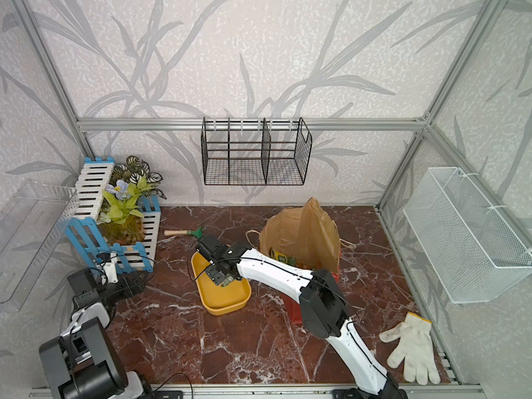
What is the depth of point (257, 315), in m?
0.918
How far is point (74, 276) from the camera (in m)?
0.746
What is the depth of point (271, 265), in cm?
64.1
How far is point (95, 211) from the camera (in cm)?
84.2
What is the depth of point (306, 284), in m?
0.581
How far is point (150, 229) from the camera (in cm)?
114.9
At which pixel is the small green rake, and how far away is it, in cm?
(198, 233), 116.1 cm
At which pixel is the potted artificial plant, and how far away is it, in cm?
(123, 221), 92.3 cm
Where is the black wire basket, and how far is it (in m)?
(233, 152), 1.075 m
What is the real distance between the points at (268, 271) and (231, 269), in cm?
10.3
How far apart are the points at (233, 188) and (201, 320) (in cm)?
57.0
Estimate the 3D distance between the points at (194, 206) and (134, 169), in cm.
33.7
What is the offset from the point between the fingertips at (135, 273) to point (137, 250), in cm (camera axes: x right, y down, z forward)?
0.0, -7.2, 2.1
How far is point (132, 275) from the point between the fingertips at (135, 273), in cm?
9.3
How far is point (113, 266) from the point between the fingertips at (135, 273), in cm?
10.1
